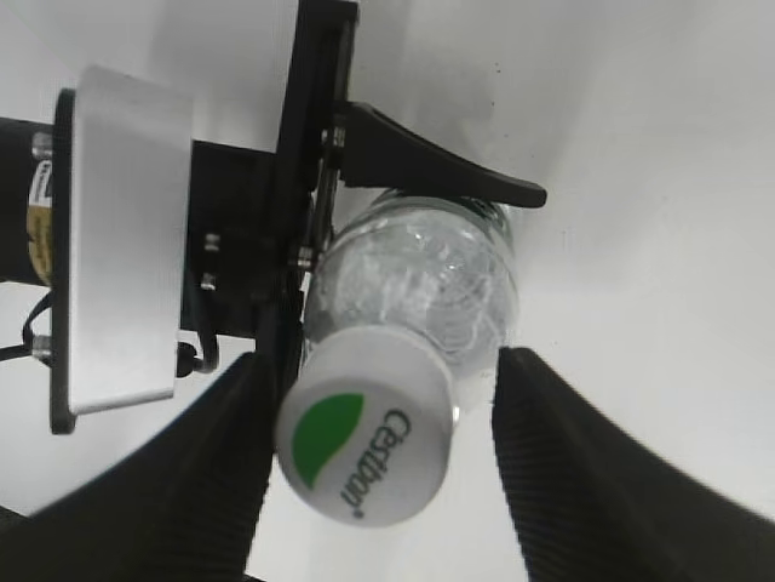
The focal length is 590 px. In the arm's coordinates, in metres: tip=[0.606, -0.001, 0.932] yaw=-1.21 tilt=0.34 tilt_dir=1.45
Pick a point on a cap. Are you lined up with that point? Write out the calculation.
Cap: pixel (365, 443)
Where the gripper would land: (385, 394)
Offset right in the image ≈ 0.006 m (as if seen from straight overhead; perspective puts the point's pixel left of the landing spot)
Offset up in the image ≈ 0.008 m (as if seen from straight overhead; perspective puts the point's pixel below the landing spot)
Image right, in the arm's axes = (cos(yaw), sin(yaw)) = (cos(-1.21), sin(-1.21)) = (0.353, -0.936)
Image up, in the arm's axes = (-sin(yaw), cos(yaw)) = (0.936, 0.353)
Move = offset right × image right + offset up × image up = 0.006 × (0.353, -0.936) + 0.008 × (0.936, 0.353) = (0.010, -0.003) m
Target = tip + move = (0.606, -0.001) + (0.010, -0.003) = (0.616, -0.004) m
Distance to move = √(0.010² + (-0.003)²) = 0.010 m
Lined up (within 0.02 m)? 0.010 < 0.02, so yes
